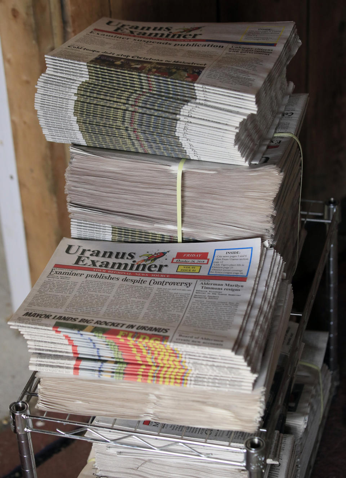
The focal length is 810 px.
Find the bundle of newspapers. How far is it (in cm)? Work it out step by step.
Location: (159, 330)
Opposite edges: (11, 326), (285, 330)
Apparent span = √((285 - 11)² + (330 - 326)²) = 274 px
Physical span ≈ 32.5 cm
Distance = focal length × physical span / apparent span = 810 × 32.5 / 274 = 96.1 cm
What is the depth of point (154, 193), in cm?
105.6
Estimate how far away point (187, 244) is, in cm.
106.6
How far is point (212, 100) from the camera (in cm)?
96.5
